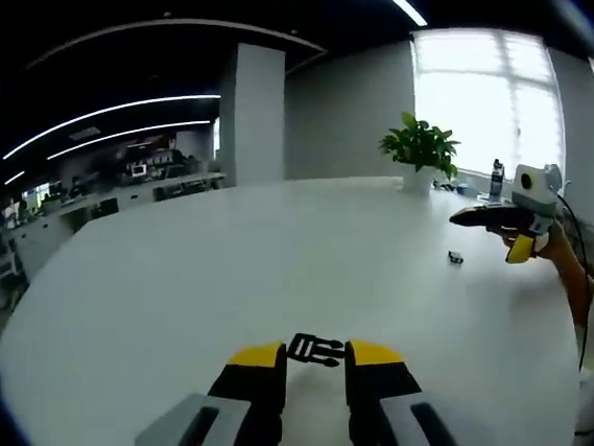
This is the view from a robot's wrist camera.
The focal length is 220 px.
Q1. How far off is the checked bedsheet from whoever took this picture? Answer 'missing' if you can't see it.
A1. missing

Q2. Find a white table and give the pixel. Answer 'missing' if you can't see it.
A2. (x=278, y=260)

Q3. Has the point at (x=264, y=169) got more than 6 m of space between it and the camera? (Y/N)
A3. N

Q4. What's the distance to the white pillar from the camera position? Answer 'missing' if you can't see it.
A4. Approximately 3.09 m.

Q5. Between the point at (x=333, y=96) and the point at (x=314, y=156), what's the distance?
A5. About 1.02 m.

